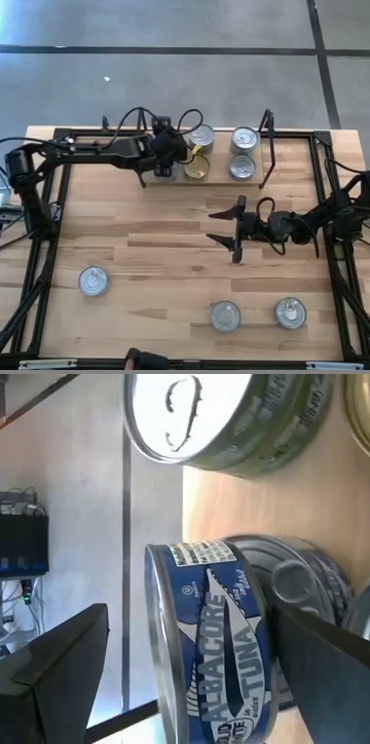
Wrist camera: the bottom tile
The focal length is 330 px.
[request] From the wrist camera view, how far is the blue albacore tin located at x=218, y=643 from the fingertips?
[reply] About 13 millimetres from the blue albacore tin located at x=218, y=643.
